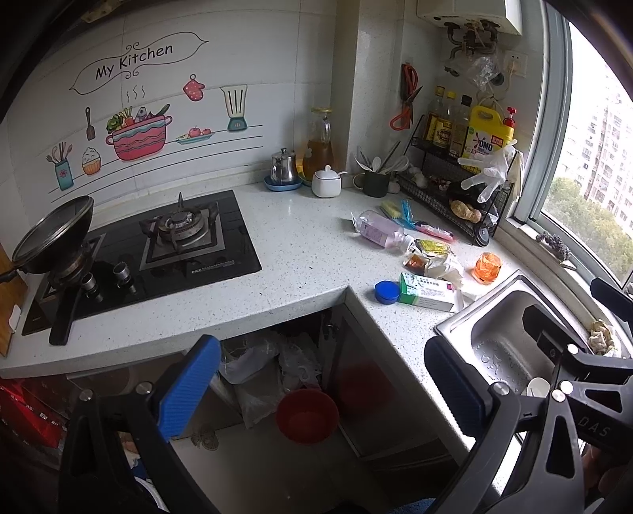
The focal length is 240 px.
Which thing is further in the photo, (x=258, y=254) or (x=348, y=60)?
(x=348, y=60)

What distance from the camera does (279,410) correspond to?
743 mm

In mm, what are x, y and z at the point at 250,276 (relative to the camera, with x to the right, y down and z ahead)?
(-131, 21, 447)

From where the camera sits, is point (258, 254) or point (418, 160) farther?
point (418, 160)

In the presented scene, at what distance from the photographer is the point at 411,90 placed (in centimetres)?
59.4

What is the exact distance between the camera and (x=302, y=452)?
780 mm

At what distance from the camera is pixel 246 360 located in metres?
0.598

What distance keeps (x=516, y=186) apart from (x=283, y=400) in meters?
0.997

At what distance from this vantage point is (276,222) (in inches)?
23.65

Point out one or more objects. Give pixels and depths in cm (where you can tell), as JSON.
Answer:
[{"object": "wire rack", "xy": [455, 198]}, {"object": "blue cap", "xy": [387, 292], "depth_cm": 41.0}, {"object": "gas stove", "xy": [158, 253], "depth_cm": 46.2}, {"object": "orange cup", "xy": [488, 267], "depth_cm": 44.3}, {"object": "speckled counter", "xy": [301, 245], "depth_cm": 53.0}, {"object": "red bin", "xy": [307, 415], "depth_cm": 85.2}]

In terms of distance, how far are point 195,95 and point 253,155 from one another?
298 millimetres

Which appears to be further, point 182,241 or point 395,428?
point 182,241

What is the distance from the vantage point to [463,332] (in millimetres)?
366

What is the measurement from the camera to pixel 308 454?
774 mm

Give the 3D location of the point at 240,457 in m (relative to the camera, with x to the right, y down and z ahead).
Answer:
(-0.328, 0.799, 0.731)

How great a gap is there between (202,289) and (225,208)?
1.000 feet

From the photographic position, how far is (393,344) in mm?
351

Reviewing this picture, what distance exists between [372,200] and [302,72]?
0.499 m
